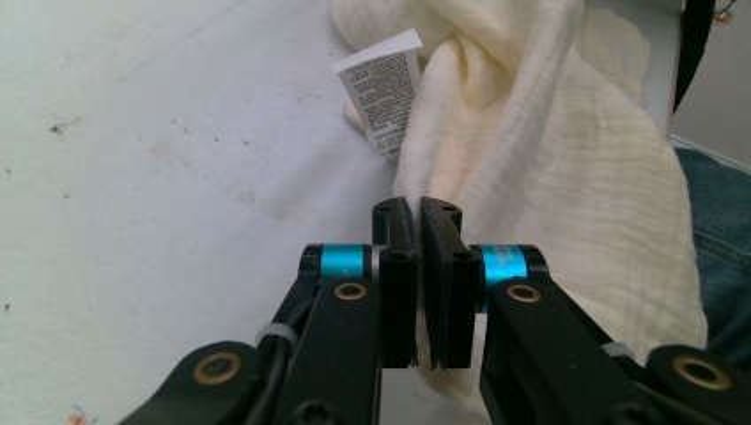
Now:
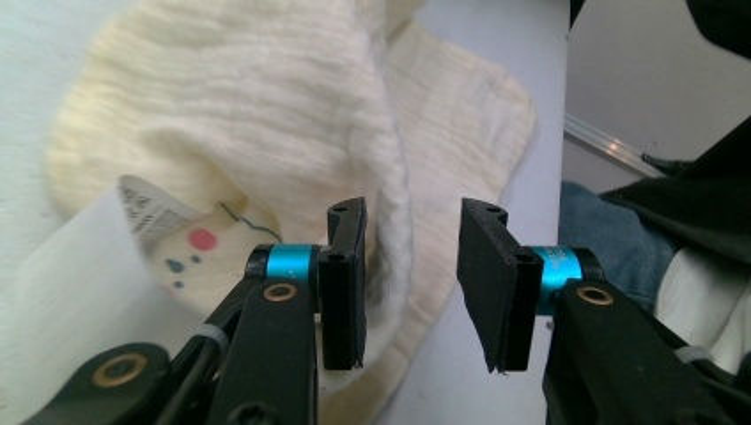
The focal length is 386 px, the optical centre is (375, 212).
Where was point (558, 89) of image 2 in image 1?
[667, 52]
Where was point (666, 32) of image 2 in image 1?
out of view
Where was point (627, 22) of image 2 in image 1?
out of view
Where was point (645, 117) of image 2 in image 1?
out of view
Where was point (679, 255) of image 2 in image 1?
out of view
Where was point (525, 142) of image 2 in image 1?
[629, 90]
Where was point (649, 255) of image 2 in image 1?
out of view
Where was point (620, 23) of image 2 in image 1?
out of view
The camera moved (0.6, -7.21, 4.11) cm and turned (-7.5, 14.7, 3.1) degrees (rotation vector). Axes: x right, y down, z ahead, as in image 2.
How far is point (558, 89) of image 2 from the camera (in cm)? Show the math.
Match in image 1: (667, 52)
Lens distortion: small
Corrected for the turn = (667, 52) rotated by (7.5, -14.7, -3.1) degrees = (537, 5)
Disparity in y = 5 - 89 = -84 px
Pixels from centre = 5 - 212 = -207 px
Depth = (focal length * move down - pixels from centre * move ahead) / disparity = (386 * (-7.21) - (-207) * 4.11) / (-84) = (-2783.06 - (-850.77)) / (-84) = -1932.29 / (-84) = 23.0 cm
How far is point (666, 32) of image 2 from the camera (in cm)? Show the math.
Match in image 1: out of view, so can't triangulate
Estimated depth ~ 99.9 cm
